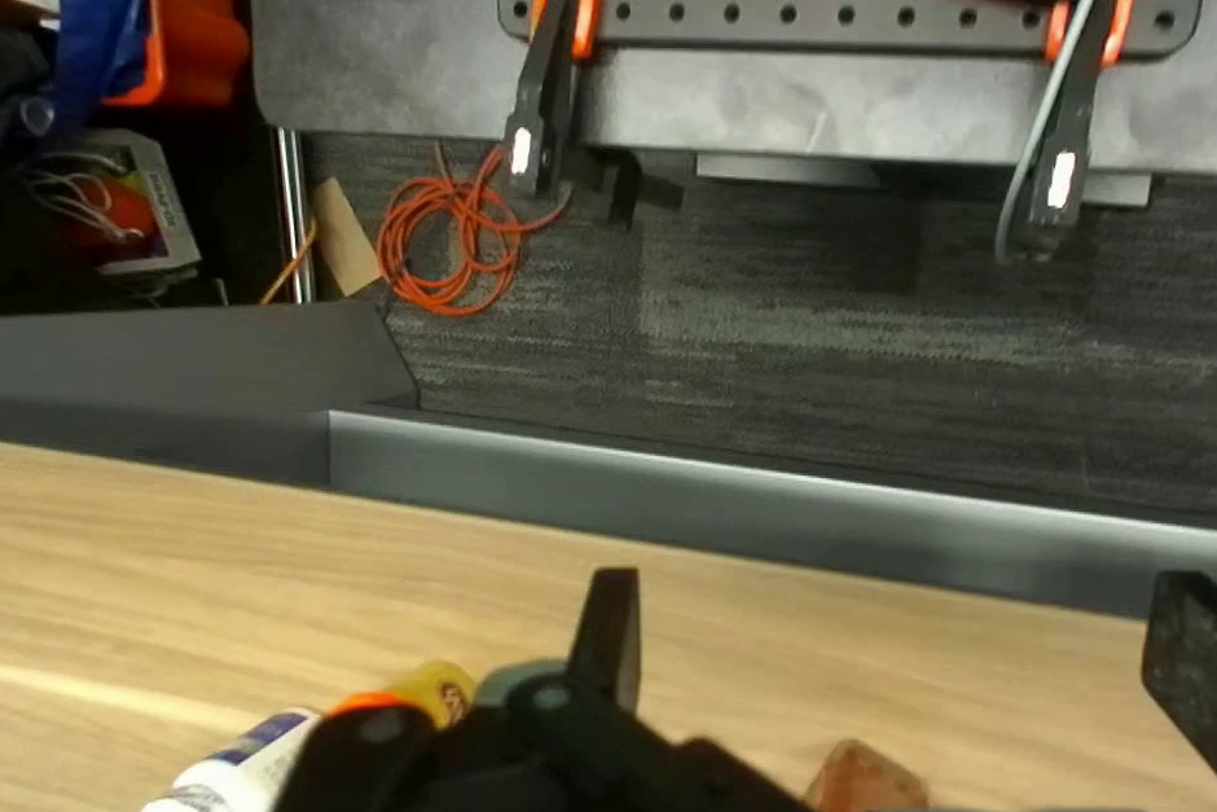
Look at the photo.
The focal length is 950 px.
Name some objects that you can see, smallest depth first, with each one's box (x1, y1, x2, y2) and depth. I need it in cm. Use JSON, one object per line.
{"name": "black orange clamp", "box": [1010, 0, 1133, 258], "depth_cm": 37.8}
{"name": "black orange clamp", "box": [502, 0, 682, 223], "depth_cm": 42.9}
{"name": "orange plastic bin", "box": [104, 0, 250, 107], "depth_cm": 131.5}
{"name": "orange cable", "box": [375, 144, 571, 317], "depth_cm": 152.3}
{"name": "brown cardboard piece", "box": [311, 177, 381, 297], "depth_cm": 158.9}

